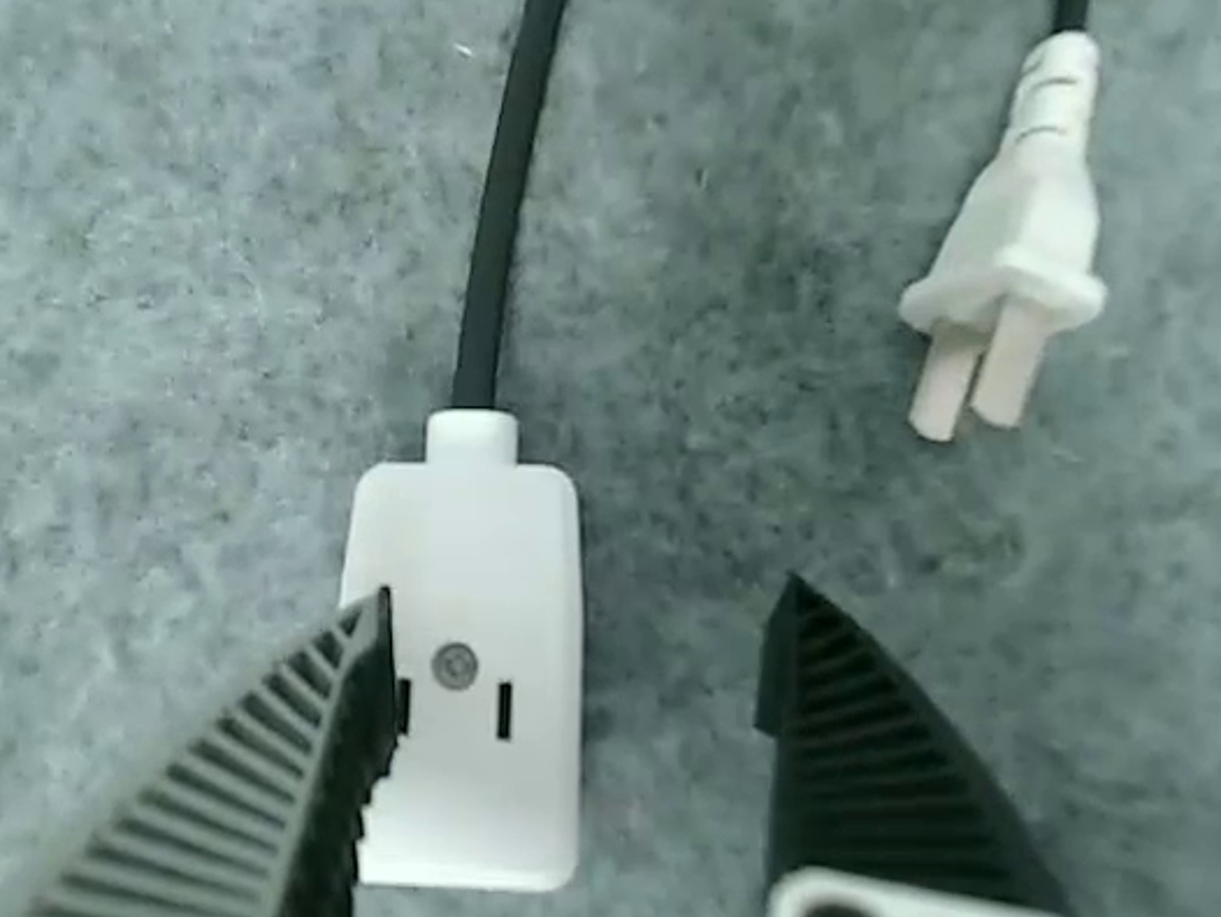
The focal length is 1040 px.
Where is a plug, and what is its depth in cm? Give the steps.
Position in the image: (1010, 282)
Endpoints: (962, 213), (1104, 288)
Apparent span = √((1104 - 962)² + (288 - 213)²) = 161 px
Physical span ≈ 2.0 cm
Distance = focal length · physical span / apparent span = 1040 · 2.0 / 161 = 12.9 cm
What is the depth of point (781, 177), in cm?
14.3
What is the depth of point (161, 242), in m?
0.151
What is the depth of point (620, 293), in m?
0.144
